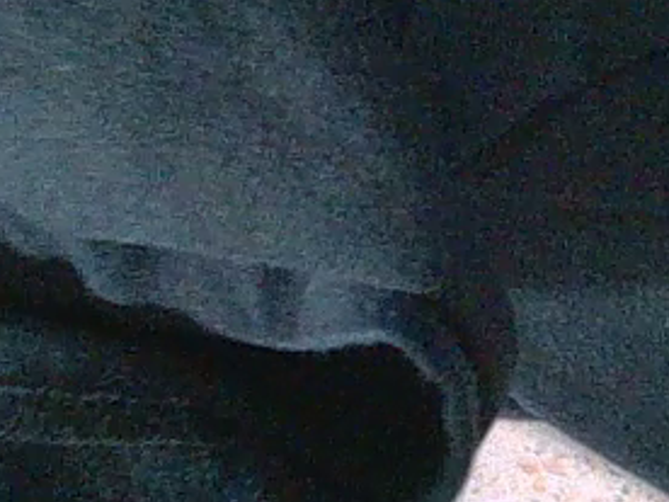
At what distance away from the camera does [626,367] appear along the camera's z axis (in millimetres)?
165

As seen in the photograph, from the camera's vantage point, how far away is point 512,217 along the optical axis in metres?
0.152

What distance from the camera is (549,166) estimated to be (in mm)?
141

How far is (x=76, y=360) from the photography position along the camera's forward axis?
0.155 m

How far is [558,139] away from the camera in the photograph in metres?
0.140

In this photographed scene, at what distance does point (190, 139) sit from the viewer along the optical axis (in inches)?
3.98

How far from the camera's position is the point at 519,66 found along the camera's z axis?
0.131 meters
